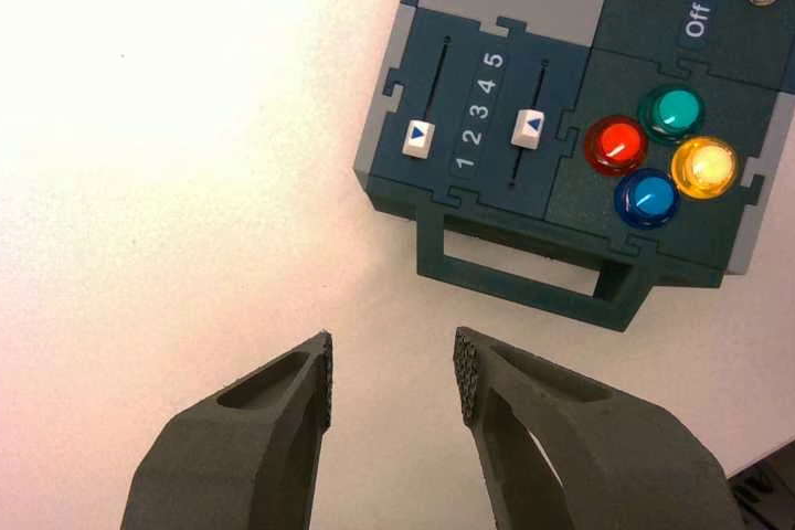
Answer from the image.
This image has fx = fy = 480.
**To blur out the blue button at (645, 192) for privacy, which half of the image should I blur, left or right?**
Right

**Turning the photo upside down by flipping it top to bottom, on which side would the blue button at (645, 192) appear, right or left?**
Right

**To lose sight of the yellow button at (703, 166) as quickly as possible by panning, which way should the camera go, left or right?**
Left

